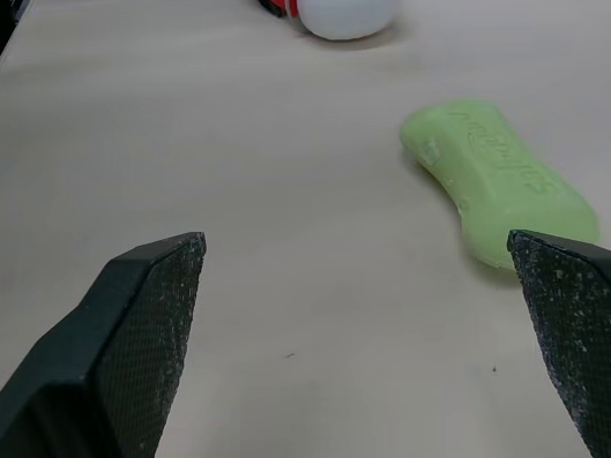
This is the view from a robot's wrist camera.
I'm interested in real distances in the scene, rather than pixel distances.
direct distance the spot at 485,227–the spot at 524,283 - 6.0 cm
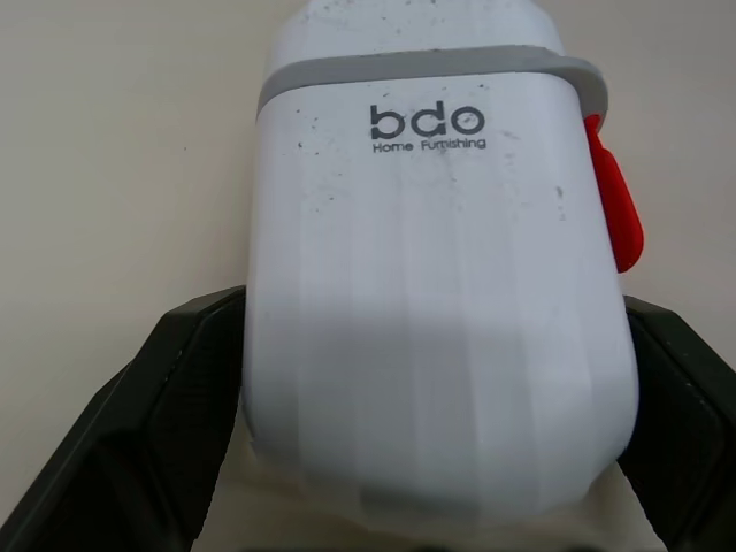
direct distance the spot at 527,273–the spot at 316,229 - 3.3 cm
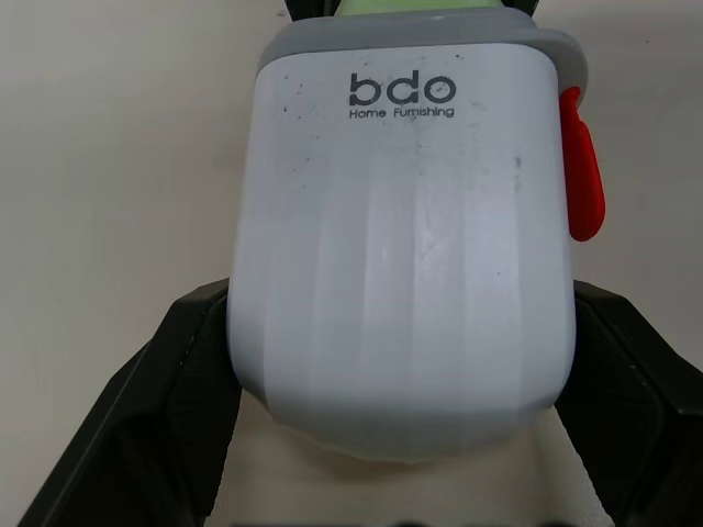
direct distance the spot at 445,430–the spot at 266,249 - 4.0 cm
